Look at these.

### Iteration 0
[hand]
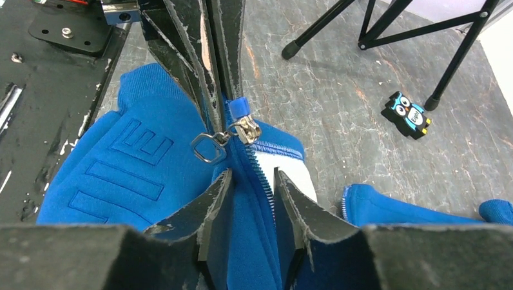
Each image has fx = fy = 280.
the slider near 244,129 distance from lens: 123 millimetres
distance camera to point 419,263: 31 millimetres
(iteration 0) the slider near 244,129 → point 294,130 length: 236 millimetres

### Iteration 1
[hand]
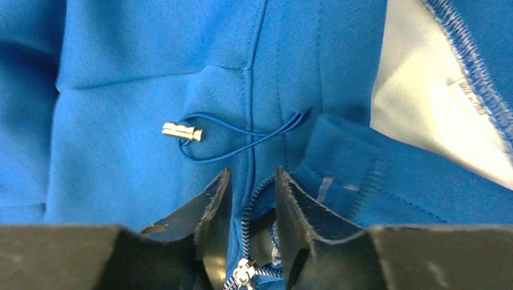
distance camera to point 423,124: 131 millimetres
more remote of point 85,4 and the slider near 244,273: Point 85,4
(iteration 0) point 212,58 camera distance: 123 millimetres
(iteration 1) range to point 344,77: 135 millimetres
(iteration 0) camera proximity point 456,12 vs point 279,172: Point 279,172
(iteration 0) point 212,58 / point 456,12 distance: 766 millimetres
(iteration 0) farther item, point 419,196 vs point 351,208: Point 419,196
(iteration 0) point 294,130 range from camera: 353 millimetres
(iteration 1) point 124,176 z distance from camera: 210 millimetres
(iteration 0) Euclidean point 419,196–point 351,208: 143 millimetres
